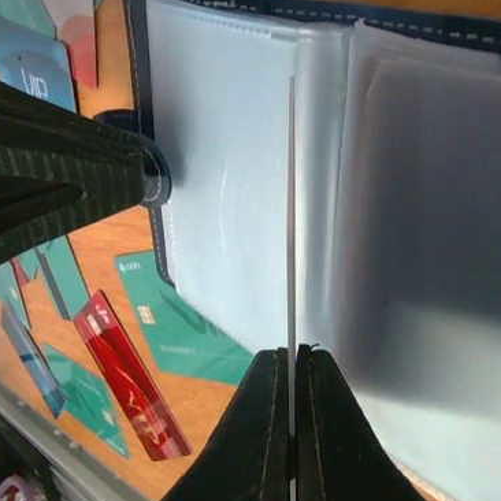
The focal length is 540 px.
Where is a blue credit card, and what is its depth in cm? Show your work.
Pixel: (21, 338)
Edges: (2, 309), (62, 410)
Span in pixels = sqrt((62 - 2)^2 + (410 - 309)^2) = 117 px
Real span ≈ 8.4 cm
Depth = focal length * real span / span in pixels = 540 * 8.4 / 117 = 38.8 cm
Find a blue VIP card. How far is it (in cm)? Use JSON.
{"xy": [21, 58], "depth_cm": 22.3}
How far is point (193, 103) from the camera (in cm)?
13.8
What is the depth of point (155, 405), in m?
0.250
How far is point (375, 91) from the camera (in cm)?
9.9
